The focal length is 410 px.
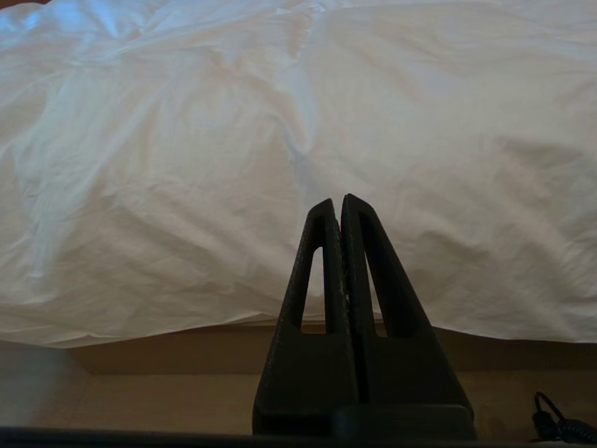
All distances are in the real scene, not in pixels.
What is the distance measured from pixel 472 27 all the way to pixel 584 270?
344 mm

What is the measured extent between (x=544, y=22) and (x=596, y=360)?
0.62 m

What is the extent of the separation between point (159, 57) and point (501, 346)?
0.74 m

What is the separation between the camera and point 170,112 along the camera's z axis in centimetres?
44.2

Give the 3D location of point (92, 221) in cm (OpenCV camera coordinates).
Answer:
(-21.7, -0.2, 43.1)

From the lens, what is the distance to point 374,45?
504 mm

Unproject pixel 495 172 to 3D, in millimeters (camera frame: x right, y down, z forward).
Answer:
(181, -47, 373)

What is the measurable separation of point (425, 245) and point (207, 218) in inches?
8.55

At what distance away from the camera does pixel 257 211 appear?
41.6cm

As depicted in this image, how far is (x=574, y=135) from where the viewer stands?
0.37 meters

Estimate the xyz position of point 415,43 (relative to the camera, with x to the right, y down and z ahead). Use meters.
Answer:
(0.144, -0.222, 0.505)

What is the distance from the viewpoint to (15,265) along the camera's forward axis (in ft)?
1.51

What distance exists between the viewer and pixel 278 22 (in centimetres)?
62.7

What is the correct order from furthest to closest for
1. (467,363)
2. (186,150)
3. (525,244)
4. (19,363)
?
(19,363)
(467,363)
(186,150)
(525,244)

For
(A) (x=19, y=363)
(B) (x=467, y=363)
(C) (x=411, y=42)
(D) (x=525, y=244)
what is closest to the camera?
(D) (x=525, y=244)

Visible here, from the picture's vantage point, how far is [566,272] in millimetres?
390

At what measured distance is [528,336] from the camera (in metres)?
0.42

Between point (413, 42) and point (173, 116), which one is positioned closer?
point (173, 116)

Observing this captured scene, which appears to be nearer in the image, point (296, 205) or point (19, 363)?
point (296, 205)

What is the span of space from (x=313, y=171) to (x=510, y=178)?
0.18 m

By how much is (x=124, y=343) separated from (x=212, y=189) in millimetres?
516

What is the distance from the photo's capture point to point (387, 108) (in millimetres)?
411
